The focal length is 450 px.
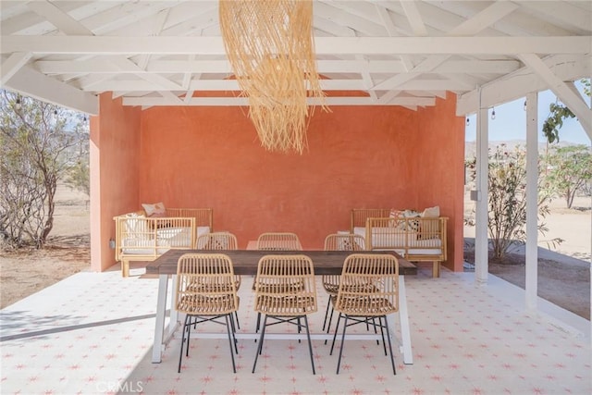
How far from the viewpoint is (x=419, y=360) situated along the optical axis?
372 cm

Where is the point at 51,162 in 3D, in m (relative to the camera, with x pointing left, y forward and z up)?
(4.95, 9.05, 0.71)

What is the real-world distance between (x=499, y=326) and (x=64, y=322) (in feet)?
14.9

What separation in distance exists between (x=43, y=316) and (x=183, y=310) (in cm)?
238

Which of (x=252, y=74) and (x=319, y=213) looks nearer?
(x=252, y=74)

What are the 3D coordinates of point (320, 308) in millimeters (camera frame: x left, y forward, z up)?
(-288, 5250, -1304)

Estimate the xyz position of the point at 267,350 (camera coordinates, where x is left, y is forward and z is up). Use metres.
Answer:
(0.25, 3.90, -1.33)

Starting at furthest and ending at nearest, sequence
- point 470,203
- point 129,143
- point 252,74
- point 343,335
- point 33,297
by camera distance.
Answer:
point 470,203, point 129,143, point 33,297, point 343,335, point 252,74

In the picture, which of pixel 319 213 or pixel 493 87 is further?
pixel 319 213

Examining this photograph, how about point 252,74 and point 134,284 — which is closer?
point 252,74

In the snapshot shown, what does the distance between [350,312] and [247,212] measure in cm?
591

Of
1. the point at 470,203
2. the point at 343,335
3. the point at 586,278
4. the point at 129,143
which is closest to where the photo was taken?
the point at 343,335

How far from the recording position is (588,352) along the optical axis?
155 inches

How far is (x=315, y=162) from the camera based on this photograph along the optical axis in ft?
30.0

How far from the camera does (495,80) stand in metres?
5.95

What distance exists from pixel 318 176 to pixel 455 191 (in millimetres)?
2951

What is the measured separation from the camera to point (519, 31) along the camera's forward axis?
4523 millimetres

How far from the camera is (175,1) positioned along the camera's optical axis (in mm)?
4574

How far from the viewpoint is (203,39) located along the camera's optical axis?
3.88 meters

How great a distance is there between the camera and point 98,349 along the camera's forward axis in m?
3.93

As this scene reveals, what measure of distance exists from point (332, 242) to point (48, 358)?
308 cm

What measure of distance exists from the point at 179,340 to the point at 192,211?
16.7 ft

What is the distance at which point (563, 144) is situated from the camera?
8578mm
